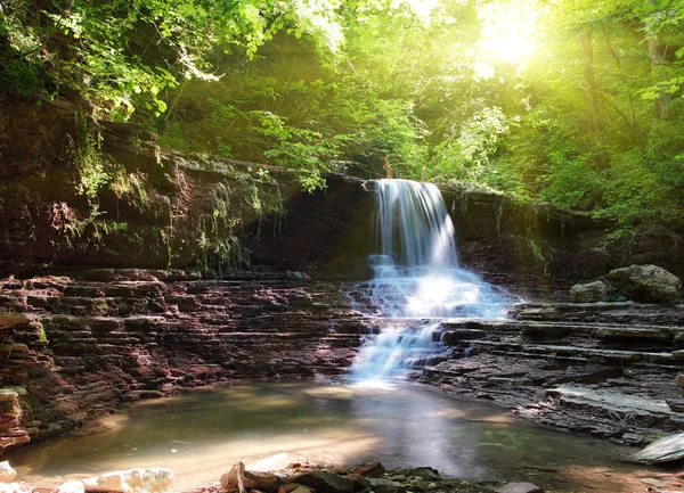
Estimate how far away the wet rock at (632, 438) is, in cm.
475.0
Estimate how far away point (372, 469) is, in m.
3.689
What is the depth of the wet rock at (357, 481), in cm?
331.4
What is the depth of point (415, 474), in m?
3.752
